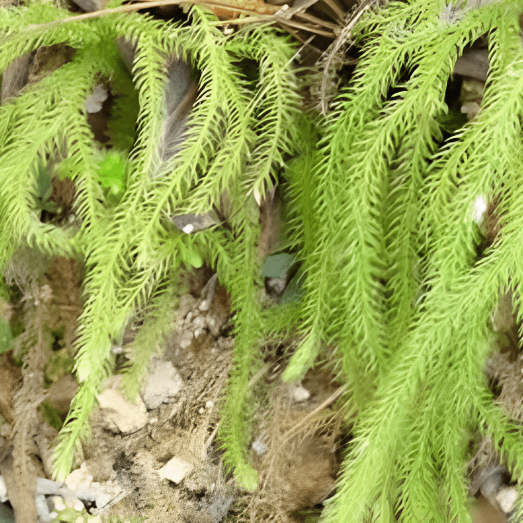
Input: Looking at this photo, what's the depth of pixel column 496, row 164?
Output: approx. 29.2 cm
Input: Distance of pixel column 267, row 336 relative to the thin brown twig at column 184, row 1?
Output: approx. 15.3 cm
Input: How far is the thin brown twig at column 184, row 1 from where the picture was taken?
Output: approx. 31.1 cm
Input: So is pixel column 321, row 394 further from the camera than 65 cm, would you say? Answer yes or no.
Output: no
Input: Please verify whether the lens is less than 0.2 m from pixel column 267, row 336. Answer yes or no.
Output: no
